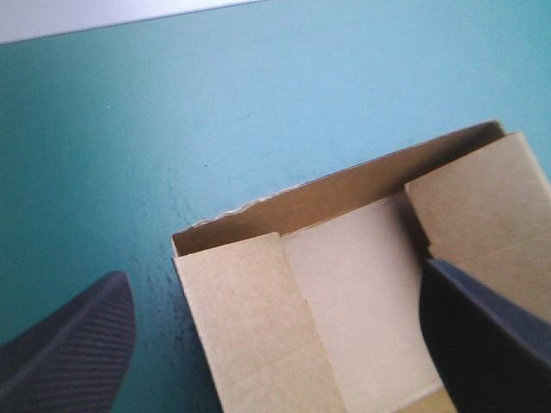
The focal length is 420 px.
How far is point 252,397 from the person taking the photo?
0.855ft

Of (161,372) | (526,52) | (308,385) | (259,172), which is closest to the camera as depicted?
(308,385)

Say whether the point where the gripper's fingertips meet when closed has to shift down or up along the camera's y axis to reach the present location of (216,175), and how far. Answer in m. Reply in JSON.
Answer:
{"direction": "up", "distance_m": 0.042}

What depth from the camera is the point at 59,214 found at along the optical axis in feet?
1.284

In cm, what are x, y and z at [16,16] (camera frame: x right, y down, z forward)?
(-26.8, -17.7, 45.2)

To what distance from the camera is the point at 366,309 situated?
396 mm

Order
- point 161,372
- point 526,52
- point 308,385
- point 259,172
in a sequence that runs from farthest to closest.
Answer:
point 526,52 > point 259,172 > point 161,372 > point 308,385

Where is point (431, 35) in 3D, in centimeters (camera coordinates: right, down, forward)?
(18.7, -17.6, 50.4)

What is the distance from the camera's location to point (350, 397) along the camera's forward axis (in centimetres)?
37.1

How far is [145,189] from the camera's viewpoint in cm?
40.7

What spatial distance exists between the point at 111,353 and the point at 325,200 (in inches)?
10.87

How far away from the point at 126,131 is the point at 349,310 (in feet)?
0.905

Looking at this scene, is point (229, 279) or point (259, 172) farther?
point (259, 172)

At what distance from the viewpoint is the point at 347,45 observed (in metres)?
0.486

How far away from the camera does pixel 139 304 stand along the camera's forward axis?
1.232 ft

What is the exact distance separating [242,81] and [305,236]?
0.178 m

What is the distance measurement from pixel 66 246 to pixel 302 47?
0.316 metres

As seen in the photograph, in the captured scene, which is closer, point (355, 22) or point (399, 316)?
point (399, 316)

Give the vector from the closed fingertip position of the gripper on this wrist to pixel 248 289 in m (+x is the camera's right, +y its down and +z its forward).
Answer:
(-0.018, 0.038, 0.165)

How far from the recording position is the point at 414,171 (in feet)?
1.280

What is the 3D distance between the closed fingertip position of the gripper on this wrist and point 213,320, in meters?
0.158

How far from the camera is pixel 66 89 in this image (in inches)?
16.89

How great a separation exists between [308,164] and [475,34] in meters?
0.270

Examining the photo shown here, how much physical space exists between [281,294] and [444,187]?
6.84 inches

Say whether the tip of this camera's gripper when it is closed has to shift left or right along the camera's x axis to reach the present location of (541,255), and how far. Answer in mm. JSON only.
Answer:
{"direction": "right", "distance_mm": 195}

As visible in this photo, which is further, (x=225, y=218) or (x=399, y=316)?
(x=399, y=316)

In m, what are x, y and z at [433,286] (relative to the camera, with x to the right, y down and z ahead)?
(0.041, 0.026, 0.110)
